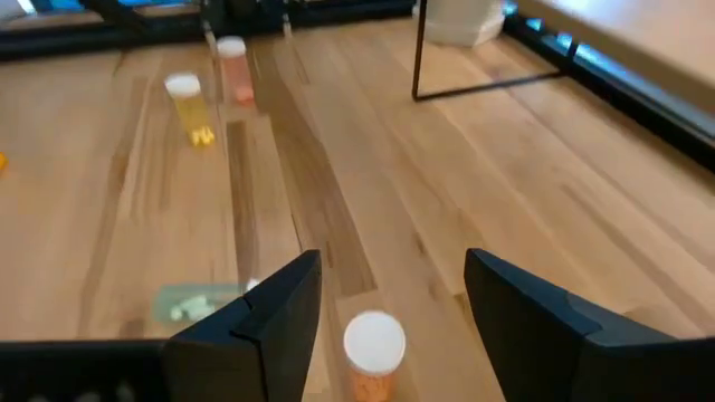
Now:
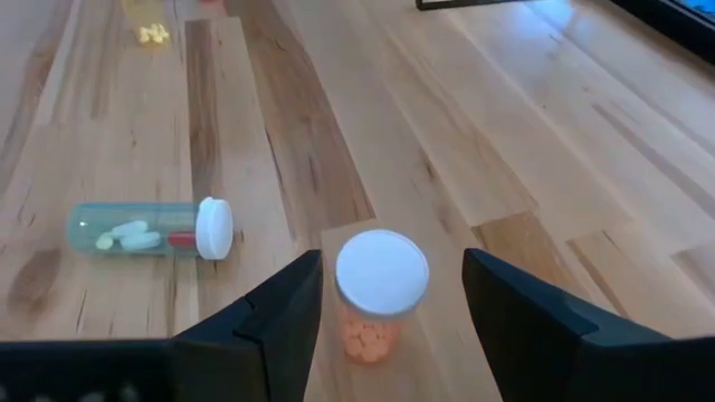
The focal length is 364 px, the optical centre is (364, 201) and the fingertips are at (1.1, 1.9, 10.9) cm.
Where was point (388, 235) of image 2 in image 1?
[382, 317]
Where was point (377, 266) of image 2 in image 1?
[372, 338]
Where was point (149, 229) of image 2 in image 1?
[207, 302]
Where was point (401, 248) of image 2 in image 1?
[390, 327]
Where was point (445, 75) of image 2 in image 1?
[436, 162]
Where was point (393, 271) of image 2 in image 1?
[383, 342]
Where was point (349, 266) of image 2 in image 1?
[353, 339]
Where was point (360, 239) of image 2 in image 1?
[361, 320]
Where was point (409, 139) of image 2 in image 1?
[405, 220]
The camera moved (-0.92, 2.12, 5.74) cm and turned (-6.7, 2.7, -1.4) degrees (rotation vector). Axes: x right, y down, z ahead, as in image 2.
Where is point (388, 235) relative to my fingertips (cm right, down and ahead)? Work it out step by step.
Same point in image 1: (382, 317)
Lens distortion: small
Without the rotation = (382, 317) rotated by (6.7, -2.7, 1.4) degrees = (362, 272)
Parallax in y = 272 - 235 = 37 px
Pixels from centre = 272 - 201 = 71 px
Depth = (focal length · move down - pixels from centre · move ahead) / parallax = (364 · 2.12 - 71 · 5.74) / 37 = (771.68 - 407.54) / 37 = 364.14 / 37 = 9.8 cm
Right of the camera = (x - centre x) · depth / focal length = (388 - 364) · 9.8 / 364 = 0.6 cm
Down from the camera = (y - centre y) · depth / focal length = (235 - 201) · 9.8 / 364 = 0.9 cm
From the fingertips = (right, down, depth) - fingertips = (0.6, 0.9, 9.8) - (1.1, 1.9, 10.9) = (-0.5, -1.0, -1.1) cm
Between the fingers? maybe
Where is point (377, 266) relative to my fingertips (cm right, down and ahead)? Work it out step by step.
Same point in image 1: (372, 338)
Lens distortion: small
Without the rotation = (372, 338) rotated by (6.7, -2.7, 1.4) degrees = (352, 291)
Parallax in x = 352 - 377 = -25 px
Pixels from centre = 352 - 364 = -12 px
Depth = (focal length · move right - pixels from centre · move ahead) / parallax = (364 · (-0.92) - (-12) · 5.74) / (-25) = (-334.88 - (-68.88)) / (-25) = -266 / (-25) = 10.6 cm
Right of the camera = (x - centre x) · depth / focal length = (377 - 364) · 10.6 / 364 = 0.4 cm
Down from the camera = (y - centre y) · depth / focal length = (266 - 201) · 10.6 / 364 = 1.9 cm
From the fingertips = (right, down, depth) - fingertips = (0.4, 1.9, 10.6) - (1.1, 1.9, 10.9) = (-0.7, 0.0, -0.3) cm
Between the fingers? yes
